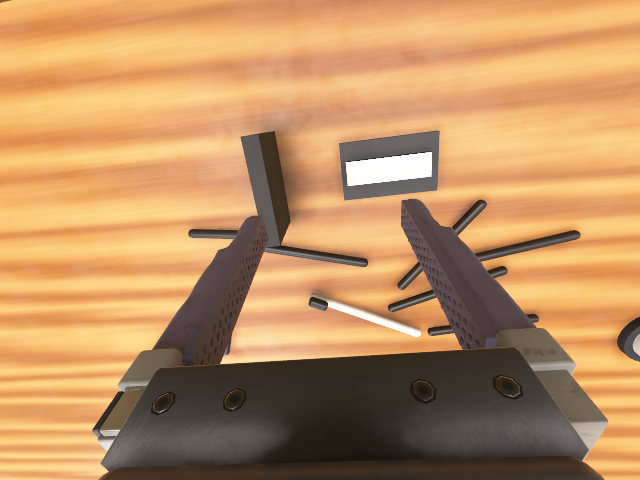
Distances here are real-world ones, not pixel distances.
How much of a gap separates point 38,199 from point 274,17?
0.341 meters

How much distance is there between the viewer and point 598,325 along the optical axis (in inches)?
14.51

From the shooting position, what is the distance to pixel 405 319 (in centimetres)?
37.8

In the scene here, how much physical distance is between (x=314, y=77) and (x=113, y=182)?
25.4cm

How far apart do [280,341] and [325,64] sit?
348 mm

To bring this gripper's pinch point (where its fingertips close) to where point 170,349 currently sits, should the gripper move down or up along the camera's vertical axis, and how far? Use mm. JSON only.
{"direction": "down", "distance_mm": 43}

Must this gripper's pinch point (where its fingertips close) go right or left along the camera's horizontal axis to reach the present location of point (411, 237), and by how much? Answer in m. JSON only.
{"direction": "right", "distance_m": 0.040}

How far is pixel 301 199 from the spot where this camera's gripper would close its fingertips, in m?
0.157

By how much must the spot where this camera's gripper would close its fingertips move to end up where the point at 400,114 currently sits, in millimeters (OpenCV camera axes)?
(73, -114, 112)

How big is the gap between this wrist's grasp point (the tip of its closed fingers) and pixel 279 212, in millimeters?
119

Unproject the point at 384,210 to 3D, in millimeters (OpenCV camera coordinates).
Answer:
(74, -34, 319)

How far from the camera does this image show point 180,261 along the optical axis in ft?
1.174

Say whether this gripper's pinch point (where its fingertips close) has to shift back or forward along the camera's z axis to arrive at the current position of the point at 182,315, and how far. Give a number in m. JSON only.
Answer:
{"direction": "back", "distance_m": 0.072}

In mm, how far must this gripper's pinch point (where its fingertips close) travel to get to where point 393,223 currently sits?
176

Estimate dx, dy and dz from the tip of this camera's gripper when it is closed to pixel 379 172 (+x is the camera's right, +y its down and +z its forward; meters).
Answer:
(0.054, -0.057, 0.117)

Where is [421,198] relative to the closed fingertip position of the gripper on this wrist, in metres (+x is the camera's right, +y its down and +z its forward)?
(0.106, -0.035, 0.144)

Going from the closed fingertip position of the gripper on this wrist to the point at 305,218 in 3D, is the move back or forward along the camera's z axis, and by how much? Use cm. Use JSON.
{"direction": "forward", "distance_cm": 16.0}

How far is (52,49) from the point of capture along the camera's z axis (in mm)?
270

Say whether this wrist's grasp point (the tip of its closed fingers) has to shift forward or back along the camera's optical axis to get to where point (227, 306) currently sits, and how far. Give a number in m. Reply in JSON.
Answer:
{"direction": "back", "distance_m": 0.061}

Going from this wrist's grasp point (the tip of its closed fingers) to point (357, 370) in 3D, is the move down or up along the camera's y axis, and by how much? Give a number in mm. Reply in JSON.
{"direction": "down", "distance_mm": 39}
